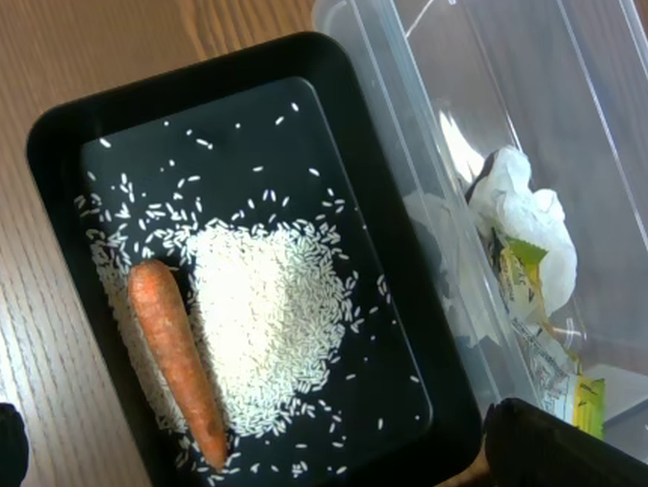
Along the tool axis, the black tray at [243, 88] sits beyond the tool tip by 9.8 in.
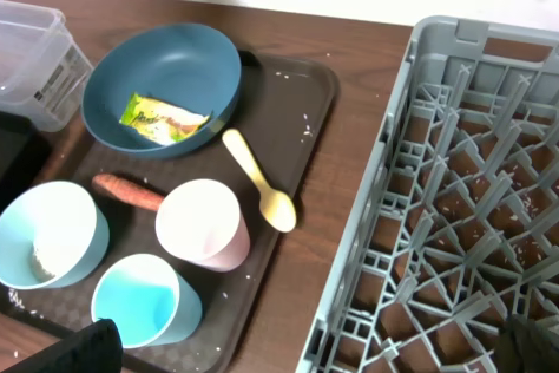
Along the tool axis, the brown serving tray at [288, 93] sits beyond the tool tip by 17.3 in.
